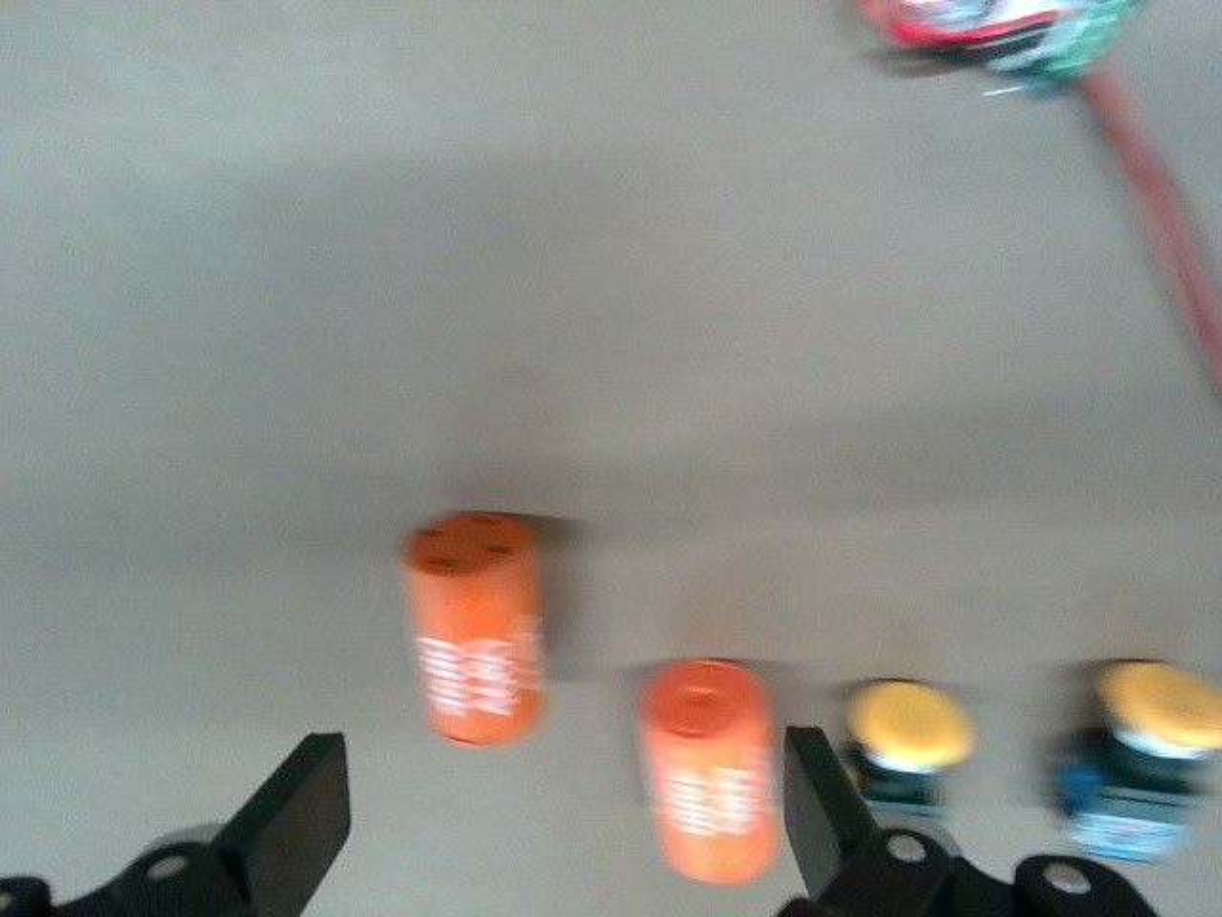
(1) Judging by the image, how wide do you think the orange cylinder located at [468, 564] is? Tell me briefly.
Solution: 1.8 inches wide.
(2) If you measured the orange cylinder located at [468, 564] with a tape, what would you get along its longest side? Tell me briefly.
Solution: I'd put the orange cylinder located at [468, 564] at 3.5 inches.
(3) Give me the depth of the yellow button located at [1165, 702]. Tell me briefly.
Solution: About 10.5 inches.
